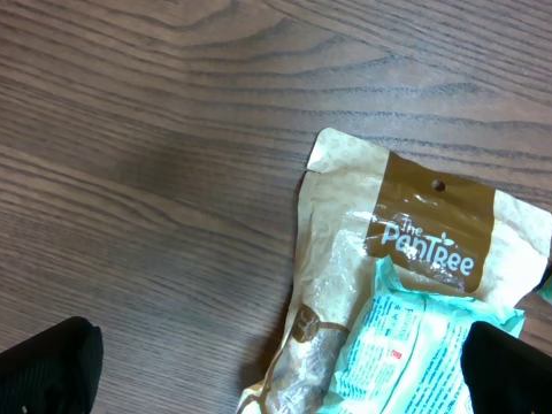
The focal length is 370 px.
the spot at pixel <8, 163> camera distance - 0.230 metres
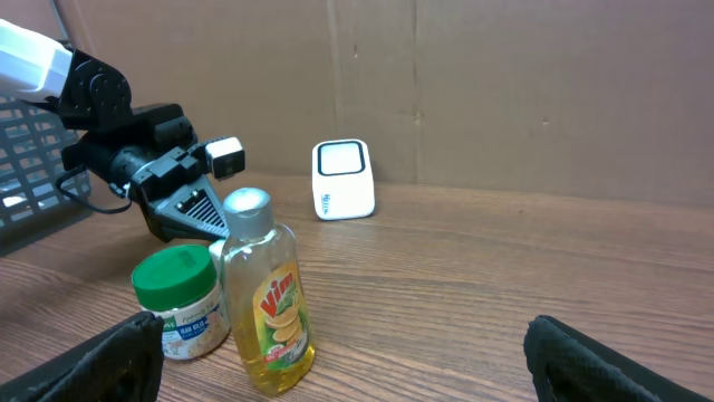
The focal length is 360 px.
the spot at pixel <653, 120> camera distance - 0.479 metres
